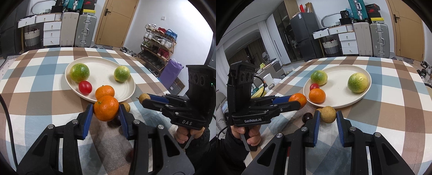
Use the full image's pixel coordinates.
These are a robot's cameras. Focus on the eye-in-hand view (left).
**Question:** Please check if the tomato at (x=85, y=87)'s width goes beyond 0.02 m. Return a boolean.
**Answer:** True

**Question:** What's the z-distance of the tomato at (x=85, y=87) from the camera?
**Answer:** 0.198 m

